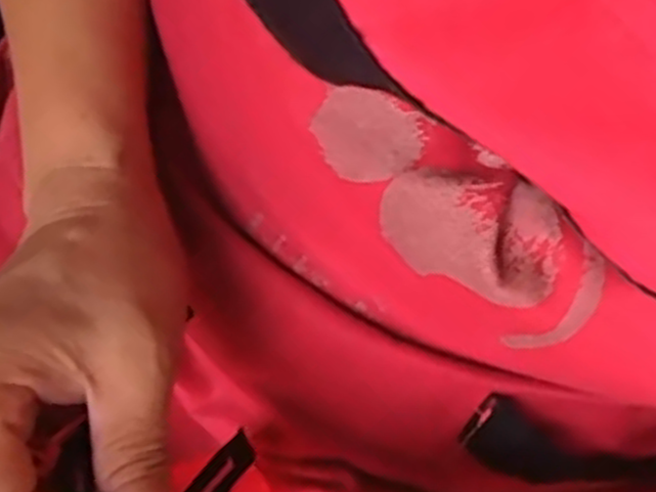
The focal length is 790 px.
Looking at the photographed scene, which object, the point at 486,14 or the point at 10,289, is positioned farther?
the point at 10,289

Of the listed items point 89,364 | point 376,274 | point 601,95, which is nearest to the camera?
point 601,95

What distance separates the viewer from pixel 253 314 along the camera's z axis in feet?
0.98

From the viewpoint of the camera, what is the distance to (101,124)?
26.8 centimetres

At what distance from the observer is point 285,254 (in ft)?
0.95

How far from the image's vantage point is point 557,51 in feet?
0.53

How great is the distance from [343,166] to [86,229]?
81 millimetres

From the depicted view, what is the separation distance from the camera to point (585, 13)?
0.520 ft

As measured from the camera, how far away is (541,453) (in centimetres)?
29.1

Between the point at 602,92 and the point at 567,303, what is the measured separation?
3.14 inches

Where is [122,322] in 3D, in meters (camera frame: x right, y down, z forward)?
(-0.060, 0.023, 0.232)

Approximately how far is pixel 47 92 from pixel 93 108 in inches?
0.75

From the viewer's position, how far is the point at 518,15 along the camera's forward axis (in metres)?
0.16

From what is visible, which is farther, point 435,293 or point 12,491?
point 435,293

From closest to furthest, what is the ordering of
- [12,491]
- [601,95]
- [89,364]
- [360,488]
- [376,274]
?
[601,95] → [12,491] → [89,364] → [376,274] → [360,488]

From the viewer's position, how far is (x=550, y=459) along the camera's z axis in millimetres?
293

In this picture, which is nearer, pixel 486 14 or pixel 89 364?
pixel 486 14

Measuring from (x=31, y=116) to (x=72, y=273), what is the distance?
7.5 cm

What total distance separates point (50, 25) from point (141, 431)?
0.493ft

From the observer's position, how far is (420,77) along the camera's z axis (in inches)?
6.59

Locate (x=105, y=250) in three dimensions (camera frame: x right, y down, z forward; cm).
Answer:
(-6.8, 0.1, 24.1)

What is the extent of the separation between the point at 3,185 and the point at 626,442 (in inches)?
12.35

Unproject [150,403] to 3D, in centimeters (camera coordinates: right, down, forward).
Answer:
(-5.2, 4.6, 23.2)
